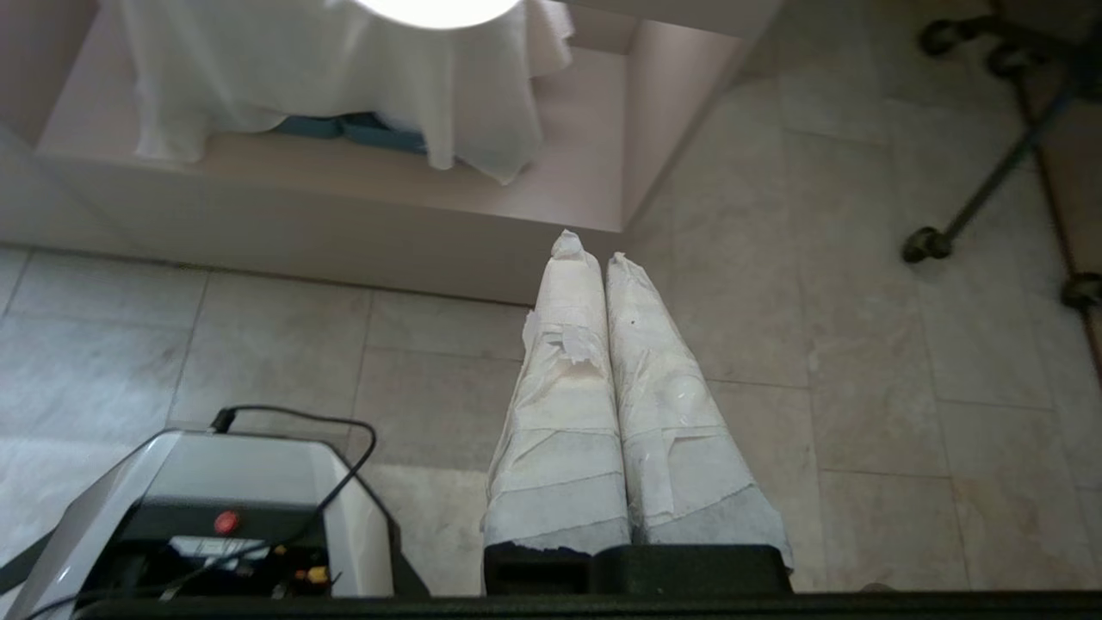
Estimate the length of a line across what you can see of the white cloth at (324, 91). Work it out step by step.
Physical size ≈ 51.3 cm
Edge pixels: (136, 91), (530, 91)
Size in pixels = 530 - 136 = 394 px
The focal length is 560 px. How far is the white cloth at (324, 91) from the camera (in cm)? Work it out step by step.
Distance = focal length · physical size / size in pixels = 560 · 51.3 / 394 = 72.9 cm
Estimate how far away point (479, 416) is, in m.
1.15
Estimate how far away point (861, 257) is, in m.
1.42
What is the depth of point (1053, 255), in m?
1.52
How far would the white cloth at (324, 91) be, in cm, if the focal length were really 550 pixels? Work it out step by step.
Distance = focal length · physical size / size in pixels = 550 · 51.3 / 394 = 71.6 cm
